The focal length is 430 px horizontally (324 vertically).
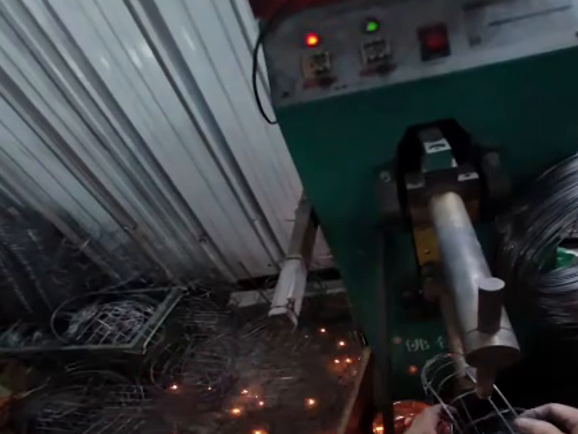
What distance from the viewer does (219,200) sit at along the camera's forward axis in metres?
1.420

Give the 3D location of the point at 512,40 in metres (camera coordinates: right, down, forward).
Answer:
(0.238, -0.233, 0.530)

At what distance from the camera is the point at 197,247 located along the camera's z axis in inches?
61.57

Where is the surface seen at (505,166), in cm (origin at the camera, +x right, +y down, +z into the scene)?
(26.5, -7.9, 55.0)

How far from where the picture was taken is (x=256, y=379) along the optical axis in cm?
123.7

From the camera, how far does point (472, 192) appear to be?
533 mm

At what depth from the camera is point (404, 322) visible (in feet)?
2.485

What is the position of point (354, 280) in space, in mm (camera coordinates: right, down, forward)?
(107, 134, 697)

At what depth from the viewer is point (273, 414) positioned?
1.133 meters

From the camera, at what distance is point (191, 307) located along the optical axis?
58.36 inches

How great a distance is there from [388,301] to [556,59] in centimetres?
43.7

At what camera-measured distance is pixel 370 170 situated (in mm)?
598

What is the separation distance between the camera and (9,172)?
150.5 centimetres
